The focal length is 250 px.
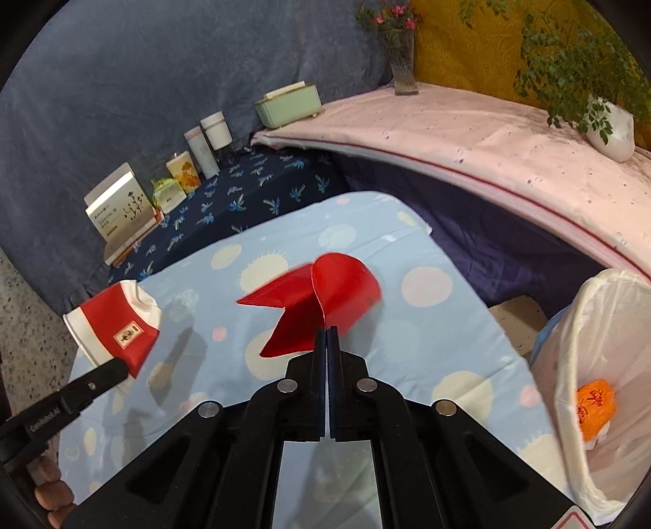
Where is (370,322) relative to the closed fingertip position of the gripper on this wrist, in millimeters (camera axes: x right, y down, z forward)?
(35, 5, 79)

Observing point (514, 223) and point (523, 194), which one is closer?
point (523, 194)

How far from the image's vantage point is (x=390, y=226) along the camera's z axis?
0.289m

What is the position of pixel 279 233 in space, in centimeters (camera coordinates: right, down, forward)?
(-6.6, -5.5, 33.9)

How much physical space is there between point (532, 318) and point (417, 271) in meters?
0.363

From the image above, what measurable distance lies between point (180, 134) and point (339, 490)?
3.098 feet

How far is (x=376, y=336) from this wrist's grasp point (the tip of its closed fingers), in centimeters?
8.0

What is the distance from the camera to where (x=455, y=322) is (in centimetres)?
18.4

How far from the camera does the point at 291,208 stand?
2.135 feet

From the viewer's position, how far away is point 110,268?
54.1 centimetres

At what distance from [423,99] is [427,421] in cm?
89.6

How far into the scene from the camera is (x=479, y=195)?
27.6 cm

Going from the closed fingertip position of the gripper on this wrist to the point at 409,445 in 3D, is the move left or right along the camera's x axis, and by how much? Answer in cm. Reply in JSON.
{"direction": "right", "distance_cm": 1.9}

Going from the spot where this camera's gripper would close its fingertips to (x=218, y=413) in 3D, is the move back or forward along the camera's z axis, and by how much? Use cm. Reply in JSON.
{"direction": "back", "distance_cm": 6.9}

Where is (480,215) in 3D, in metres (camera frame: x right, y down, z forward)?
(0.317, -0.120, 0.443)

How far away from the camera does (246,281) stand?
0.945ft

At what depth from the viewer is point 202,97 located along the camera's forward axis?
0.608 m

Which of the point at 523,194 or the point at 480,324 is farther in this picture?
the point at 523,194

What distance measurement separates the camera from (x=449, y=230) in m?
0.556

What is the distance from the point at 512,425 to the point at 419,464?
14.0 centimetres

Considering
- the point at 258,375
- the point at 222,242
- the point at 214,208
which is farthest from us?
the point at 214,208

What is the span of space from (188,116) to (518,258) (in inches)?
40.22

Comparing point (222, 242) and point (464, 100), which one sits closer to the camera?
point (222, 242)

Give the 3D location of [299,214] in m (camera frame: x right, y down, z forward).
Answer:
(-0.041, -0.086, 0.360)

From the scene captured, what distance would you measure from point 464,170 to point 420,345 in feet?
0.804

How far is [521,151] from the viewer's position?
0.285m

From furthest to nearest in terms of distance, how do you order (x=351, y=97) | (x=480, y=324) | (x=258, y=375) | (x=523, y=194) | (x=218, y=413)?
(x=351, y=97), (x=523, y=194), (x=258, y=375), (x=480, y=324), (x=218, y=413)
